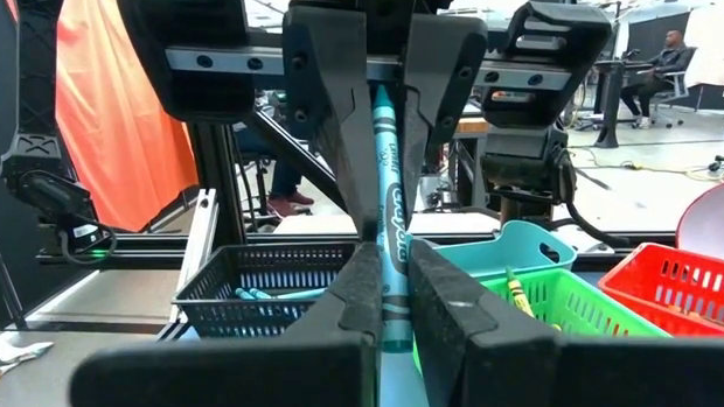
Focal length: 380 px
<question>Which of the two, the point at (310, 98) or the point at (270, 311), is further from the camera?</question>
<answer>the point at (270, 311)</answer>
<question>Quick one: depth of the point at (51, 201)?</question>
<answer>0.473 m</answer>
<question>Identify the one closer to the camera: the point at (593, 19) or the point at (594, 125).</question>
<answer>the point at (593, 19)</answer>
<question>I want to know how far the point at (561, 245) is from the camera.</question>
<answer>0.363 m</answer>
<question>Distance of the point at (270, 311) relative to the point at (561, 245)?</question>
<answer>0.274 m</answer>
